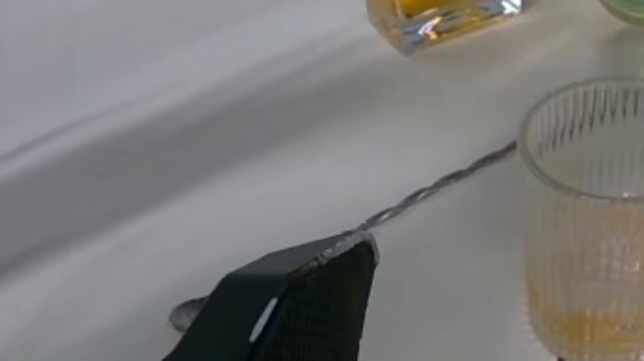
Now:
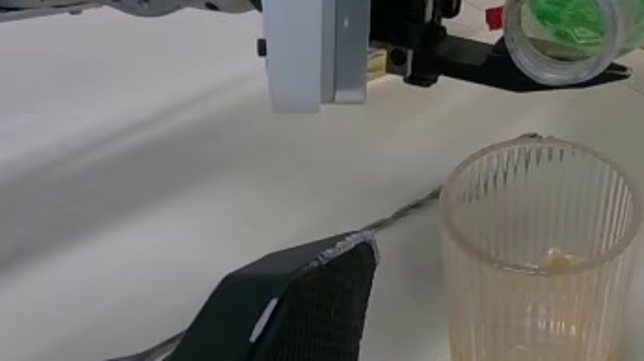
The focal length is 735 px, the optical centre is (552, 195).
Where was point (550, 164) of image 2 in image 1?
[625, 102]
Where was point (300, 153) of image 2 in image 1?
[381, 108]
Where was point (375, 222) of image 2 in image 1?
[452, 173]
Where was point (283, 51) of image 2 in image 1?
moved
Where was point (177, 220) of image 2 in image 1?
[267, 169]
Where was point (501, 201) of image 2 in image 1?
[577, 141]
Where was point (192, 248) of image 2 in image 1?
[281, 194]
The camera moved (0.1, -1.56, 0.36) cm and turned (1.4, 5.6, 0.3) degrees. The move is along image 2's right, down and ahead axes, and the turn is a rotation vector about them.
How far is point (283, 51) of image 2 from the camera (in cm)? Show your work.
Match in image 1: it moved, so can't triangulate
Depth: about 21.8 cm
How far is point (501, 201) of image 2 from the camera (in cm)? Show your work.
Match in image 1: (577, 141)
Lens distortion: small
With the camera's turn undone = (577, 141) rotated by (-1.4, -5.6, -0.3) degrees = (505, 159)
Shift in y = 159 - 201 = -42 px
Pixels from centre = 159 - 195 = -36 px
Depth = (focal length * move down - pixels from centre * move ahead) / shift = (735 * (-1.56) - (-36) * 0.36) / (-42) = (-1146.6 - (-12.96)) / (-42) = -1133.64 / (-42) = 27.0 cm
